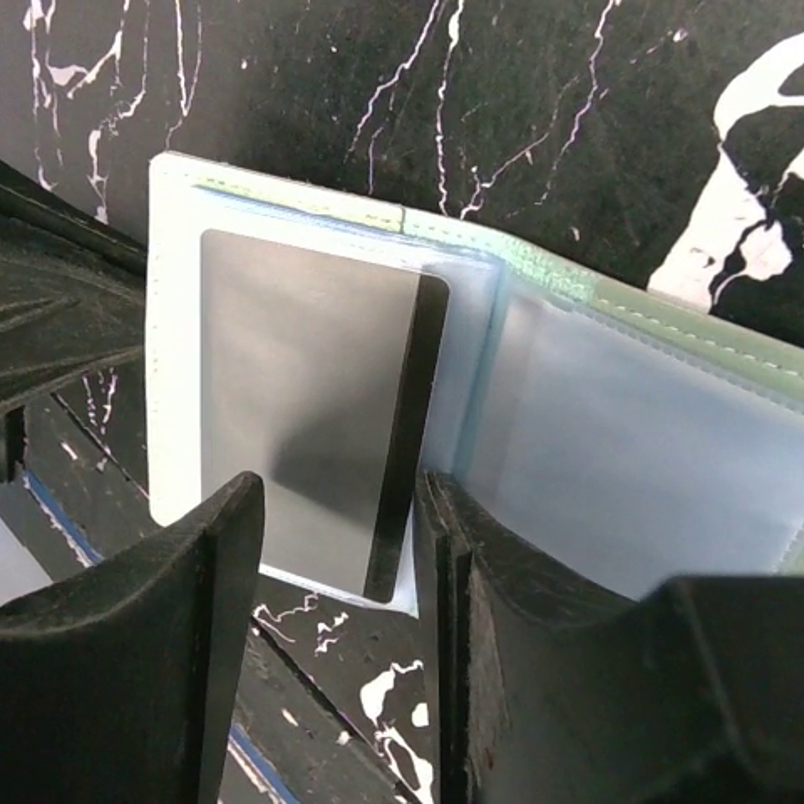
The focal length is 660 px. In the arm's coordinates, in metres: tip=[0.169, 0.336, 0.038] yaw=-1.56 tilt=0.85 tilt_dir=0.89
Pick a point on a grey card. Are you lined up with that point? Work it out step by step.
Grey card: at (314, 404)
Spot straight below the gripper: (343, 479)
Offset right in the picture ≈ -0.007 m
Offset up in the picture ≈ 0.018 m
Picture right, in the arm's axes = (cos(yaw), sin(yaw)) = (cos(-1.56), sin(-1.56)) = (0.011, -1.000)
Picture up, in the arm's axes = (-sin(yaw), cos(yaw)) = (1.000, 0.011)
Move = offset right * picture right + offset up * picture up = -0.007 * (0.011, -1.000) + 0.018 * (1.000, 0.011) = (0.018, 0.007) m
Target = tip + move = (0.169, 0.336) + (0.018, 0.007) = (0.187, 0.343) m
Length of the move = sqrt(0.018^2 + 0.007^2) = 0.019 m
Lined up (within 0.02 m)? 0.019 < 0.02, so yes
